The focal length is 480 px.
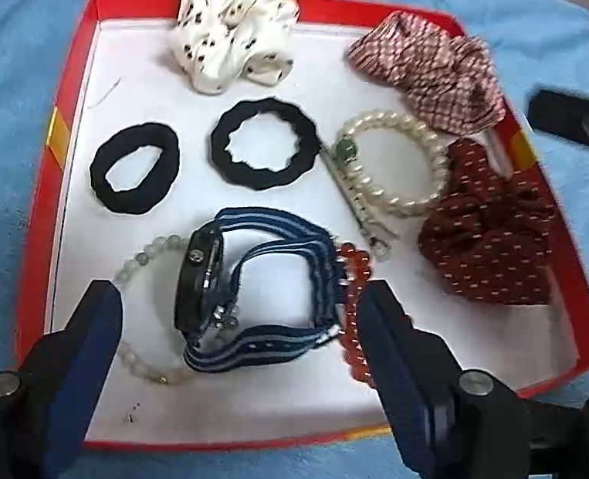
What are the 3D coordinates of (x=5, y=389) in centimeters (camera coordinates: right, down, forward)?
(-5.1, 2.9, 7.2)

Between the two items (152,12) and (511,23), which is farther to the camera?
(511,23)

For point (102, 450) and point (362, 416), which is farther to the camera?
point (362, 416)

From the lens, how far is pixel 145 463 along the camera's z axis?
0.539 feet

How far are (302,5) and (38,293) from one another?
24.2 centimetres

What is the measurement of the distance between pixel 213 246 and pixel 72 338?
9.8 centimetres

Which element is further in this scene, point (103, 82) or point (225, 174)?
point (103, 82)

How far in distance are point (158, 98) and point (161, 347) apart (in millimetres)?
142

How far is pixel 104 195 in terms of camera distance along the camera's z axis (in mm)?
207

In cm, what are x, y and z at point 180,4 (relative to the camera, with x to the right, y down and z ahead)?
(-6.7, -14.1, 25.5)

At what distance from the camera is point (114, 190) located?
213 mm

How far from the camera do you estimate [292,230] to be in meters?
0.22

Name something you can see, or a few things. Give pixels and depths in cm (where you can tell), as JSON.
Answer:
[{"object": "pearl bracelet", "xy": [400, 160]}, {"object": "metal hair clip", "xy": [361, 210], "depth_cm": 23.6}, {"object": "blue striped strap", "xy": [245, 291], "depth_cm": 20.5}, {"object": "red bead bracelet", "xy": [357, 291]}, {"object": "red tray", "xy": [60, 144], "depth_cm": 20.4}, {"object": "pale bead bracelet", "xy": [138, 263]}]

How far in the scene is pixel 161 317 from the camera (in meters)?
0.19

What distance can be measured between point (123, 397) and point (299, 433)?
71 millimetres

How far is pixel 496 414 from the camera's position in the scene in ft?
0.24

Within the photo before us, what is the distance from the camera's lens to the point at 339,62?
294 mm

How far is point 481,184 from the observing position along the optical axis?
23.1 cm
